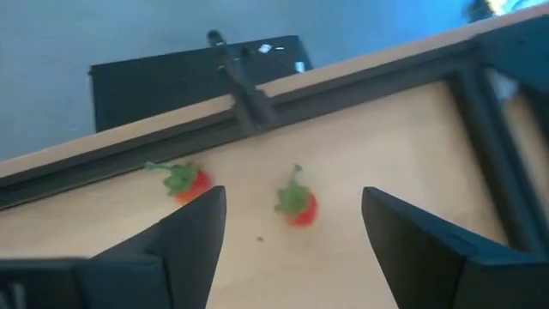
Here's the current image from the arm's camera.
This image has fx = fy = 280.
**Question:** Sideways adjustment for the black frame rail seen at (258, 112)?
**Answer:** left 22 mm

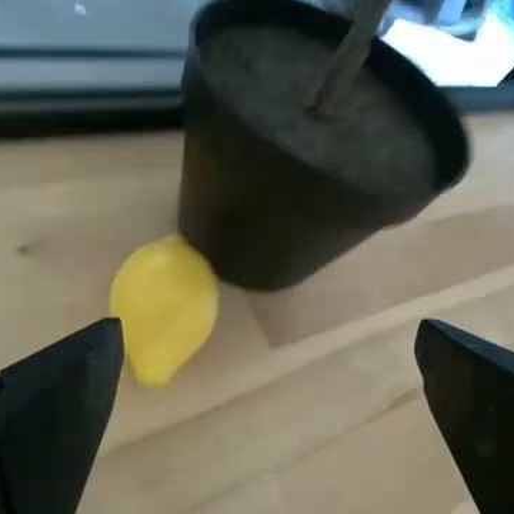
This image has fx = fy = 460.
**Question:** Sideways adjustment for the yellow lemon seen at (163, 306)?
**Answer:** left 36 mm

